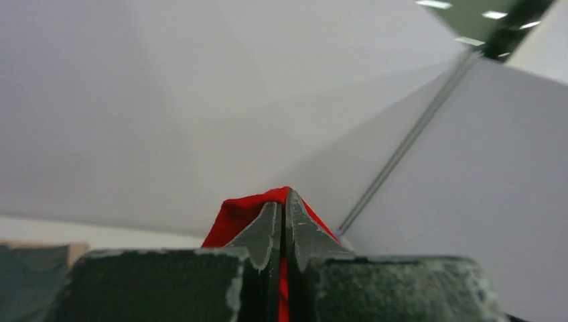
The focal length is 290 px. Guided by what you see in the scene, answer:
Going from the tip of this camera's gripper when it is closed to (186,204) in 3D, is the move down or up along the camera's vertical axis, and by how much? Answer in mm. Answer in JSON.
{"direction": "down", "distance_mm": 109}

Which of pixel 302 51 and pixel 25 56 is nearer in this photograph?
pixel 25 56

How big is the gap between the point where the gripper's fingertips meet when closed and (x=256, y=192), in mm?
828

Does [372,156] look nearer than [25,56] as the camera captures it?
No

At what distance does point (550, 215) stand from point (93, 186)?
116.9 cm

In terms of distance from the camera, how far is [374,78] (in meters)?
0.889

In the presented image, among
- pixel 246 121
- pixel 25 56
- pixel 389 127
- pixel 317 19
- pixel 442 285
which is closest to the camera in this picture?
pixel 442 285

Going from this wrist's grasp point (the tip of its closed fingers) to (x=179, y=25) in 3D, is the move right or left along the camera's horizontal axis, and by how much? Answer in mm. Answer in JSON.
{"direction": "left", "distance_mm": 234}

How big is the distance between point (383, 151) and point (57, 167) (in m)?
0.995

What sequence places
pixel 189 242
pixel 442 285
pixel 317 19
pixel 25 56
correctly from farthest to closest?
1. pixel 189 242
2. pixel 317 19
3. pixel 25 56
4. pixel 442 285

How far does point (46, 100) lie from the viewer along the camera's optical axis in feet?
1.994

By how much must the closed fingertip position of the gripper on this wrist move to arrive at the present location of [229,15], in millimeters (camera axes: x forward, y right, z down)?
(499, -132, -348)

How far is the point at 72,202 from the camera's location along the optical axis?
2.453 ft

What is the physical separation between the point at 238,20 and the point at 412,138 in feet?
2.466

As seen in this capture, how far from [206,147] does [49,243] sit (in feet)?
1.430

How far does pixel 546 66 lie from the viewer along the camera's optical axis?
992 mm

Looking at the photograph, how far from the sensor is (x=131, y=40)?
606 millimetres

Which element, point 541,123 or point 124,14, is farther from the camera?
point 541,123

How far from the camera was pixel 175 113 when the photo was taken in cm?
72.4

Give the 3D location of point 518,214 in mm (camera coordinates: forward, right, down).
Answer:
(776, 621, 140)

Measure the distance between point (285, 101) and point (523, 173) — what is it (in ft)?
2.253

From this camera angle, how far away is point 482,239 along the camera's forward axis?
0.828m

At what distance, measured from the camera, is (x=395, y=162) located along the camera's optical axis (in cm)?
111.8

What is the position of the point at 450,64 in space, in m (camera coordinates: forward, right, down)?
(0.965, 0.542, -0.328)

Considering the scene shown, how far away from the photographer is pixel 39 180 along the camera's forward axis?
68.9 centimetres

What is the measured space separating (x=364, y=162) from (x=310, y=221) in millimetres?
1017

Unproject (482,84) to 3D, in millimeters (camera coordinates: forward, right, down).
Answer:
(925, 623, -250)
